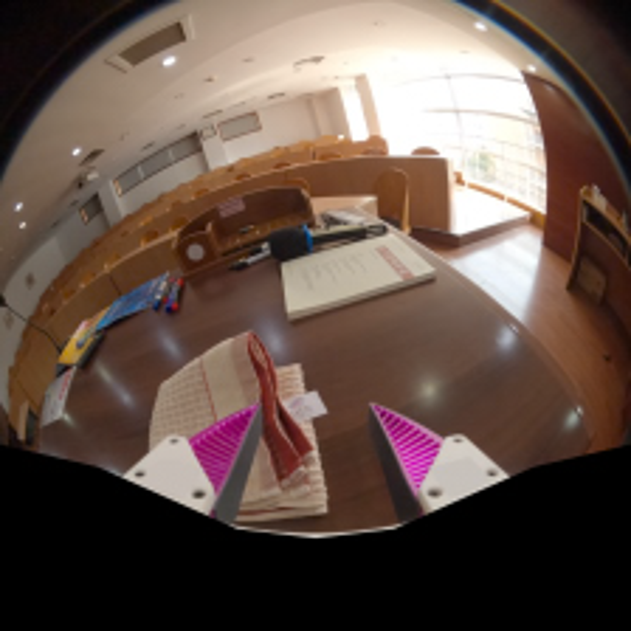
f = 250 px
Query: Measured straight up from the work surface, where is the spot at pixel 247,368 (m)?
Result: 0.063
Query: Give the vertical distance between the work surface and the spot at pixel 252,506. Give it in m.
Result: 0.021
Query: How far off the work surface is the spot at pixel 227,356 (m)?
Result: 0.073
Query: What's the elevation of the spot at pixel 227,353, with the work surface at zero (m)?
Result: 0.075
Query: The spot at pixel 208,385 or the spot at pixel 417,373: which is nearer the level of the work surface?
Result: spot at pixel 417,373
